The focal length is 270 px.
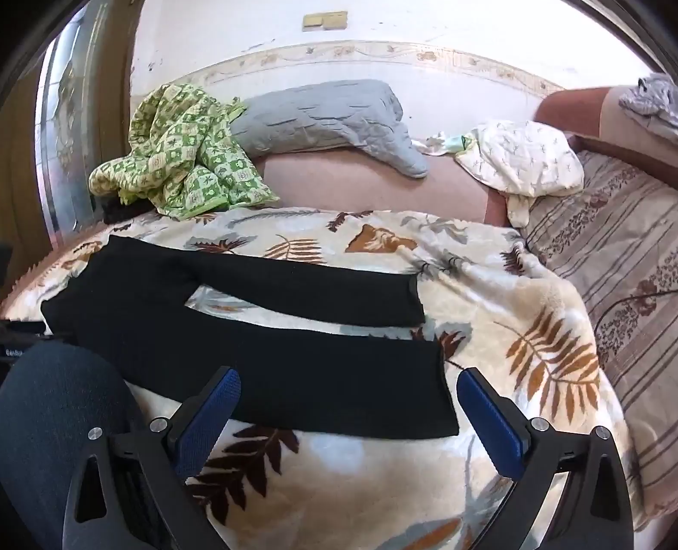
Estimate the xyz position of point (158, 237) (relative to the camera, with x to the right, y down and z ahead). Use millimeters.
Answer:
(-385, -87, 466)

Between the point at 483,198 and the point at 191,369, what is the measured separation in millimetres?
723

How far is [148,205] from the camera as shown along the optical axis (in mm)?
660

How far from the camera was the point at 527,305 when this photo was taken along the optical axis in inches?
10.57

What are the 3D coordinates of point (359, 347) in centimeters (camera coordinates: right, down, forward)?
(1.9, 6.6, 23.6)

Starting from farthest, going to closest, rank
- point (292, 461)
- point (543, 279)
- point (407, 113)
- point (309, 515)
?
point (407, 113) > point (543, 279) > point (292, 461) > point (309, 515)

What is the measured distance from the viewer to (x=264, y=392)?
0.629ft

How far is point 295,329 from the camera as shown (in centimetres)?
26.3

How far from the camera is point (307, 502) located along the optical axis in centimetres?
12.3

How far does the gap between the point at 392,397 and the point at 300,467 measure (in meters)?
0.089

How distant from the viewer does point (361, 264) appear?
410 mm

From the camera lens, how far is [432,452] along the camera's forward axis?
6.03 inches

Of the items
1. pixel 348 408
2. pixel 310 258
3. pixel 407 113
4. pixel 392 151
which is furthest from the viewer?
pixel 407 113

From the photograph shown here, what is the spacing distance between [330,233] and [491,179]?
1.501 feet

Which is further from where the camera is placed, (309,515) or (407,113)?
(407,113)

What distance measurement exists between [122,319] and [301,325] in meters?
0.233

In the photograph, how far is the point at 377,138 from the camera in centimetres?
58.3

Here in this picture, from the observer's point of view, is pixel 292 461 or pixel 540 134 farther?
pixel 540 134

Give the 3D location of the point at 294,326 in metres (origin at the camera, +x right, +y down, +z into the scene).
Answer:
(-0.049, 0.056, 0.281)

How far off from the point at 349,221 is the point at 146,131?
2.399 feet

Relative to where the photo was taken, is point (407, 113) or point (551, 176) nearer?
point (551, 176)

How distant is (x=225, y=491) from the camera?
0.123 metres

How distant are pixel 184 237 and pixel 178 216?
14.2 centimetres
